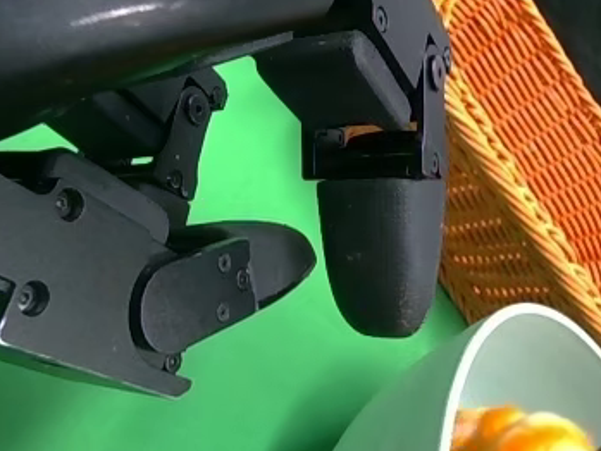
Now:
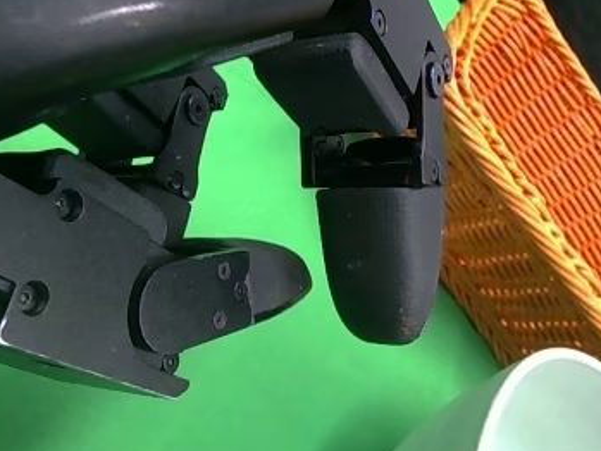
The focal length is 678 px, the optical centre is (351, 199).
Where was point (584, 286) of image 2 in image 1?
[556, 250]
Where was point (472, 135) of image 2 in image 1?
[449, 98]
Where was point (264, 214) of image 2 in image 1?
[240, 175]
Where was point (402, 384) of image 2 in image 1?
[376, 347]
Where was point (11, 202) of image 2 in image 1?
on the gripper
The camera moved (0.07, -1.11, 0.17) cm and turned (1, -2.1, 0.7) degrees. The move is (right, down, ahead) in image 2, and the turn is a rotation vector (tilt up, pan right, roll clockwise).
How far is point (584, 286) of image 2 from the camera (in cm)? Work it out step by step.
Match in image 1: (556, 250)
Lens distortion: small
With the camera's turn undone = (556, 250) rotated by (-1, 2.1, -0.7) degrees = (584, 260)
Disparity in y = 260 - 286 = -26 px
Pixels from centre = 260 - 199 = 61 px
Depth = (focal length * move down - pixels from centre * move ahead) / disparity = (678 * (-1.11) - 61 * 0.17) / (-26) = (-752.58 - 10.37) / (-26) = -762.95 / (-26) = 29.3 cm
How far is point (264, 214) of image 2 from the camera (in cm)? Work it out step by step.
Match in image 1: (240, 175)
Lens distortion: small
With the camera's turn undone = (240, 175) rotated by (-1, 2.1, -0.7) degrees = (265, 188)
Disparity in y = 188 - 214 = -26 px
Pixels from centre = 188 - 199 = -11 px
Depth = (focal length * move down - pixels from centre * move ahead) / disparity = (678 * (-1.11) - (-11) * 0.17) / (-26) = (-752.58 - (-1.87)) / (-26) = -750.71 / (-26) = 28.9 cm
